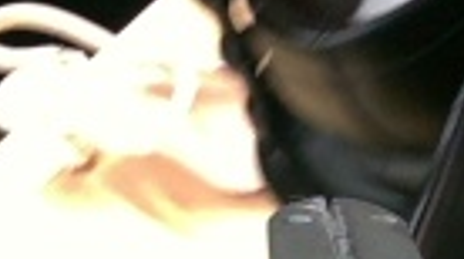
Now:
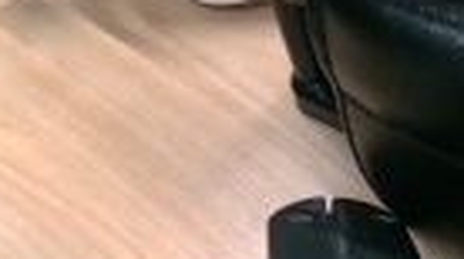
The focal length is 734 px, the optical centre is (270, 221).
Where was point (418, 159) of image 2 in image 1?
on the gripper
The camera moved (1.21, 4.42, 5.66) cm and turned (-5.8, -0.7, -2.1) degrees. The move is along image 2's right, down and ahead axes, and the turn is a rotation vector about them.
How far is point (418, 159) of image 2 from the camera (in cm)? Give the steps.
In image 1: it moves with the camera, so can't triangulate
Depth ≈ 8.3 cm
